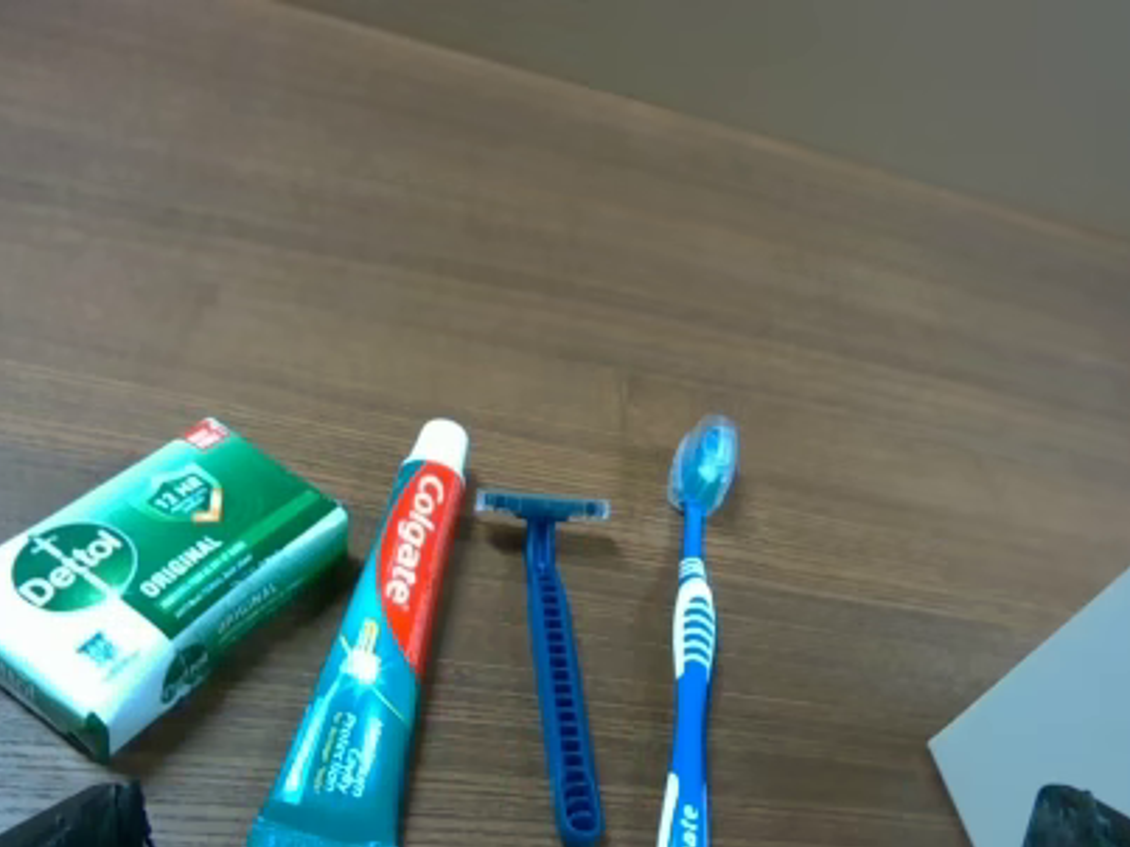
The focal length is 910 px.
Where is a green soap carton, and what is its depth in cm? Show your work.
Location: (93, 615)
Edge pixels: (3, 686), (277, 463)
Span in pixels = sqrt((277 - 3)^2 + (686 - 463)^2) = 353 px
Actual span ≈ 8.6 cm
Distance from the camera = focal length * actual span / span in pixels = 910 * 8.6 / 353 = 22.2 cm
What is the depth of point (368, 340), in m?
0.350
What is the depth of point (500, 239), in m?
0.424
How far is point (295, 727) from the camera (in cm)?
23.8
